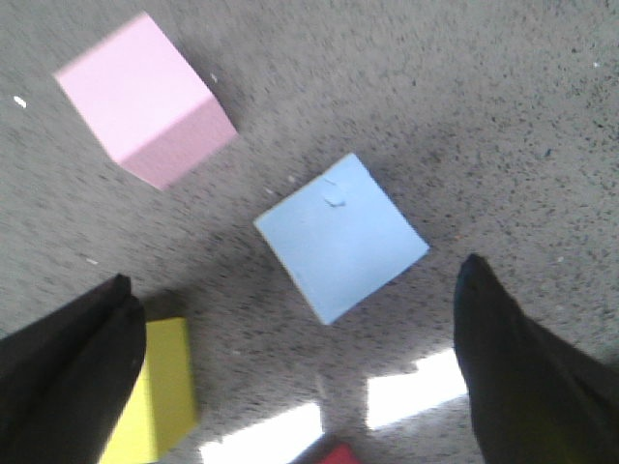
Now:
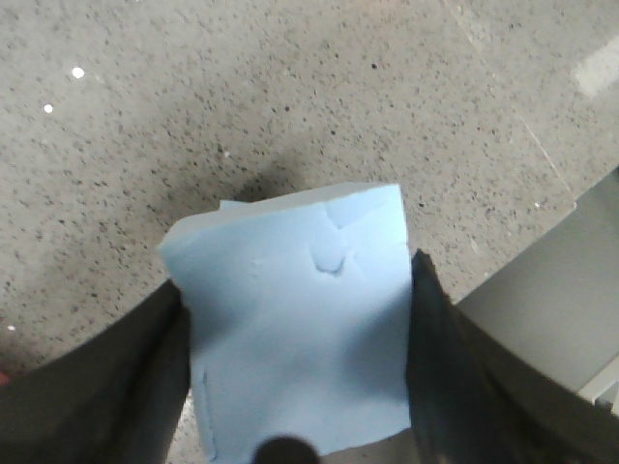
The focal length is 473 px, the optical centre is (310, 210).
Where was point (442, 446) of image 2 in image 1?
on the gripper
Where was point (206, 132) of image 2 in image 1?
[594, 290]
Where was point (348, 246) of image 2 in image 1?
moved
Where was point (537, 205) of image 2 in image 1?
out of view
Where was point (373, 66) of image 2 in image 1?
out of view
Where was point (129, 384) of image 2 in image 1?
on the gripper
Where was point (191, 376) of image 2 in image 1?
on the gripper
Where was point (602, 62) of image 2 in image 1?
out of view
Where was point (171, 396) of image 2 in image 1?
on the gripper
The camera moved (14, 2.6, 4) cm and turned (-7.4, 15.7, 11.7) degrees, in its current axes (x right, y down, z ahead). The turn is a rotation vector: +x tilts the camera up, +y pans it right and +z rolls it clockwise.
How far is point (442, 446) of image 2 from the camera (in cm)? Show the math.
Match in image 1: it moves with the camera, so can't triangulate
Depth ~ 9.3 cm
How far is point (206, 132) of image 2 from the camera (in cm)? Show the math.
Match in image 1: (594, 290)
Lens distortion: small
Corrected for the turn = (594, 290) rotated by (7.4, -15.7, -11.7) degrees = (442, 183)
Parallax in x = 442 - 206 = 236 px
Pixels from centre = 442 - 310 = 132 px
Depth = (focal length * move right - pixels from centre * move ahead) / parallax = (473 * 14 - 132 * 4) / 236 = (6622 - 528) / 236 = 6094 / 236 = 25.8 cm
